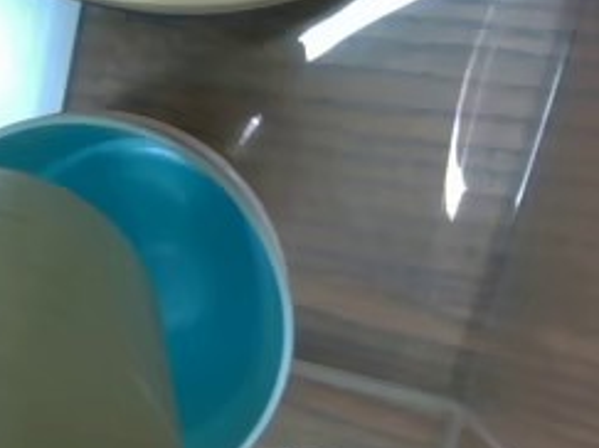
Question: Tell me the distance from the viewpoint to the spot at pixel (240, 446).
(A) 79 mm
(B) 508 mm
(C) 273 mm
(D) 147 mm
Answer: D

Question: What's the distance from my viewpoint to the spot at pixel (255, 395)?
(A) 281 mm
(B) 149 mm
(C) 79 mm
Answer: B

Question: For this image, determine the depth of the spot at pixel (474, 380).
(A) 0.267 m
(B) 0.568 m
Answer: A

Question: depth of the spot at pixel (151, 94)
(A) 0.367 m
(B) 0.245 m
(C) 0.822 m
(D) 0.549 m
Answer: B

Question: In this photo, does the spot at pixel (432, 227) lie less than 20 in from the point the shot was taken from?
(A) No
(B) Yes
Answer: B

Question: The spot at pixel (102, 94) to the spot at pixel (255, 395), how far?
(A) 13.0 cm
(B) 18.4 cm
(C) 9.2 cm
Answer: A

